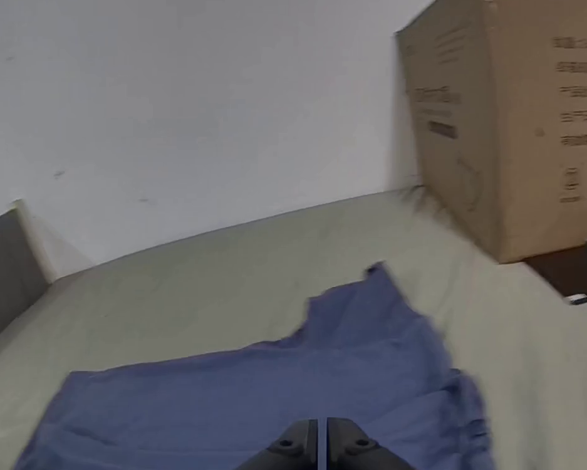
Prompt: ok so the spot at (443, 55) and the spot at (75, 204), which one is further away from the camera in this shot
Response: spot at (75, 204)

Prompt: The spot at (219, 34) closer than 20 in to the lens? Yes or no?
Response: no

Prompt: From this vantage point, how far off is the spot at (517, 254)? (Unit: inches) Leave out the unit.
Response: 21.9

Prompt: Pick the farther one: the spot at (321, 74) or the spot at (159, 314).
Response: spot at (321, 74)

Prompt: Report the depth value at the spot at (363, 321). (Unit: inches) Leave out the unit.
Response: 19.6

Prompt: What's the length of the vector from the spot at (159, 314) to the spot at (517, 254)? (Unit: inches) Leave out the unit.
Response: 28.7

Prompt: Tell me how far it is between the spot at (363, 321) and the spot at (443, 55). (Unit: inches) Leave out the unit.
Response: 22.1

